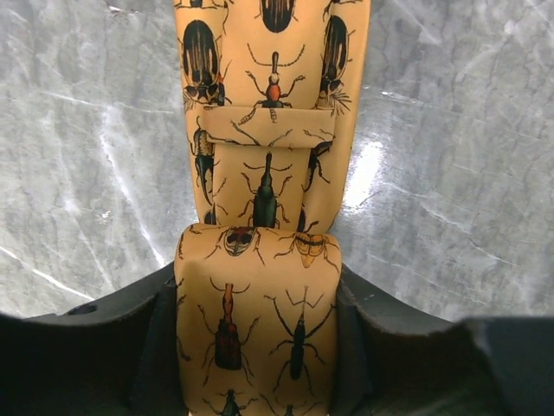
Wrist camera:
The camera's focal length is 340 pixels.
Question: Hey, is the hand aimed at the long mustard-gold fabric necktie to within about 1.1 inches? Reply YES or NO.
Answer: NO.

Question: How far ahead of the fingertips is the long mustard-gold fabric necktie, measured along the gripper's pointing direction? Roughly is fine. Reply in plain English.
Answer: 1 inch forward.

